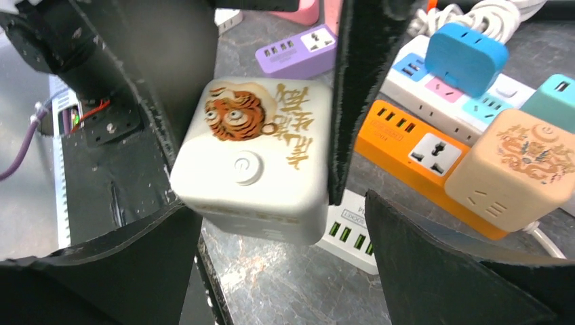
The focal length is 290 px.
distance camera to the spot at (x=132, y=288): 80 mm.
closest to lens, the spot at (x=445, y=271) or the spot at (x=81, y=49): The spot at (x=445, y=271).
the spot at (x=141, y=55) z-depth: 90 mm.
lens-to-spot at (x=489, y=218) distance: 211 mm.
